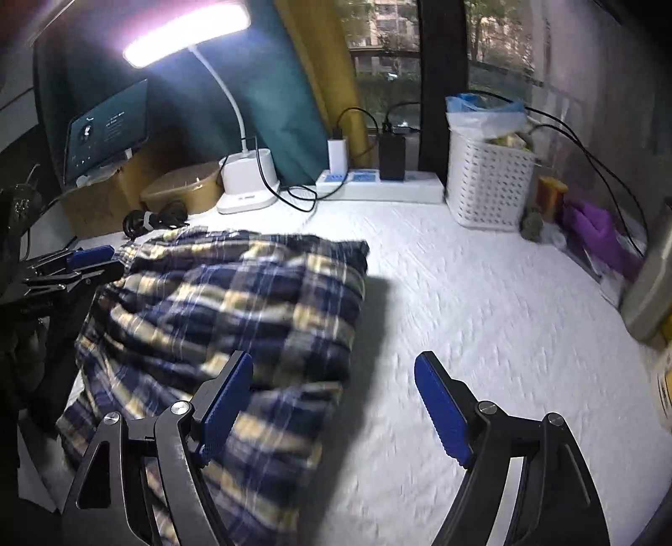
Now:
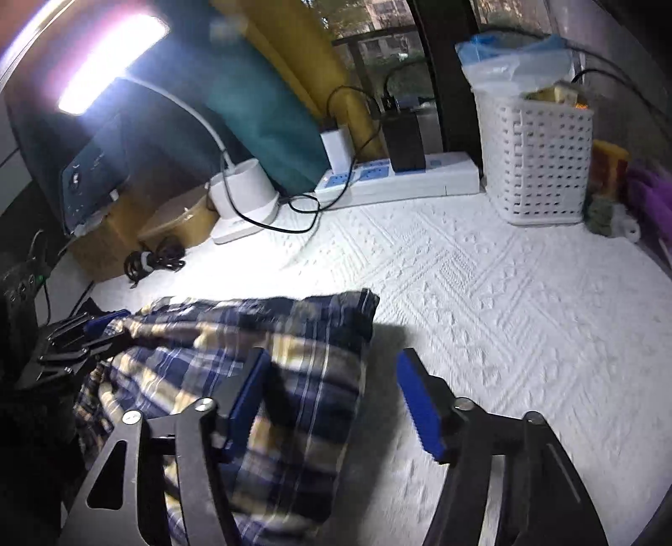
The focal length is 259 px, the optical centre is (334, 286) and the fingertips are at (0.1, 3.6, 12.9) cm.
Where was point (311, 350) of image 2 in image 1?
[335, 265]
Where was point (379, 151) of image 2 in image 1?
[367, 163]
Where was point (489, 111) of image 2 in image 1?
[458, 146]
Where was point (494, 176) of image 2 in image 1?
[454, 191]
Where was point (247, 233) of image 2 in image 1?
[252, 208]
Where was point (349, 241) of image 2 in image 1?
[341, 222]
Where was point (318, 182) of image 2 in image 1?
[317, 177]
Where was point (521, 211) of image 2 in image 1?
[470, 217]
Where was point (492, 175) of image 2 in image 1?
[452, 191]
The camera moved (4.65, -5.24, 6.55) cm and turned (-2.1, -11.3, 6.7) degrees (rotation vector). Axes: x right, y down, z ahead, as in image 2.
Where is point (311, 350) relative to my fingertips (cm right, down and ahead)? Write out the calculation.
Same point in image 1: (335, 265)
Lens distortion: small
With the camera's turn undone = (335, 265) rotated by (2.1, 11.3, -6.7) degrees = (384, 252)
Shift in y = 252 - 350 = -98 px
Pixels from centre = 252 - 286 = -34 px
Depth = (focal length * move down - pixels from centre * move ahead) / shift = (259 * (-5.24) - (-34) * 6.55) / (-98) = (-1357.16 - (-222.7)) / (-98) = -1134.46 / (-98) = 11.6 cm
Right of the camera = (x - centre x) * depth / focal length = (311 - 334) * 11.6 / 259 = -1.0 cm
Down from the camera = (y - centre y) * depth / focal length = (350 - 286) * 11.6 / 259 = 2.9 cm
Offset = (right, down, depth) - fingertips = (-1.0, 2.9, 11.6) - (0.1, 3.6, 12.9) = (-1.1, -0.7, -1.3) cm
Between the fingers? maybe
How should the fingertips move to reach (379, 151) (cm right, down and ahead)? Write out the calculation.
Same point in image 1: (367, 163)
Lens distortion: too large to triangulate
Estimated depth: about 29.3 cm
Right of the camera: about 5.6 cm
Down from the camera: about -17.0 cm
Offset = (right, down, depth) - fingertips = (5.6, -17.0, 29.3) - (0.1, 3.6, 12.9) = (5.5, -20.6, 16.4) cm
Between the fingers? no
